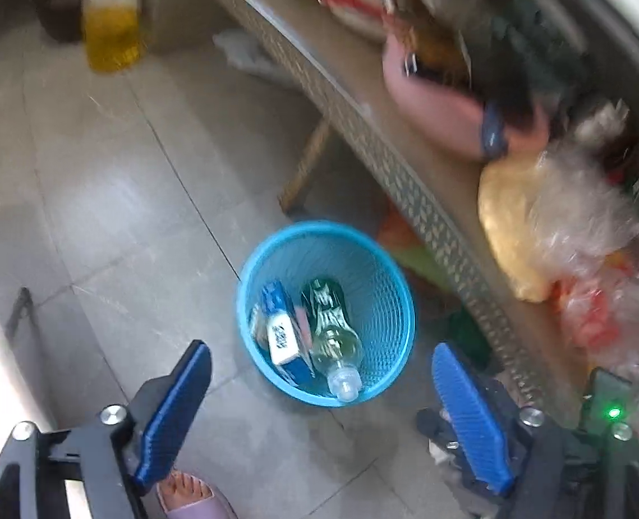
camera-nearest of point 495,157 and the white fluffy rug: no white fluffy rug visible
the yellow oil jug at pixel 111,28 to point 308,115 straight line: 23 inches
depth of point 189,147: 27 inches
